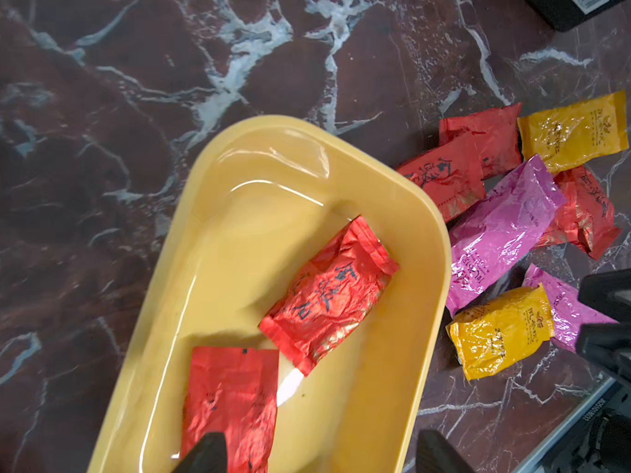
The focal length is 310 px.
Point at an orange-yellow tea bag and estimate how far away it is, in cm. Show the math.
Location: (578, 133)
Endpoints: (522, 149), (626, 122)
Size in the image = √((626 − 522)² + (149 − 122)²) = 107 px
True size ≈ 11.0 cm
Distance = focal length × true size ÷ size in the image = 310 × 11.0 ÷ 107 = 31.9 cm
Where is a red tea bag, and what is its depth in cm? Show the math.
Location: (230, 406)
Endpoints: (183, 425), (274, 430)
Size in the image = √((274 − 183)² + (430 − 425)²) = 91 px
True size ≈ 5.4 cm
Distance = focal length × true size ÷ size in the image = 310 × 5.4 ÷ 91 = 18.4 cm
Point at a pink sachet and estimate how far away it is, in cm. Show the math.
Location: (501, 227)
Endpoints: (470, 208), (518, 260)
Size in the image = √((518 − 470)² + (260 − 208)²) = 71 px
True size ≈ 6.0 cm
Distance = focal length × true size ÷ size in the image = 310 × 6.0 ÷ 71 = 26.2 cm
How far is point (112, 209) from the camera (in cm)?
18.4
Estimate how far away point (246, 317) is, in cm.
21.3
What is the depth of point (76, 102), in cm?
17.5
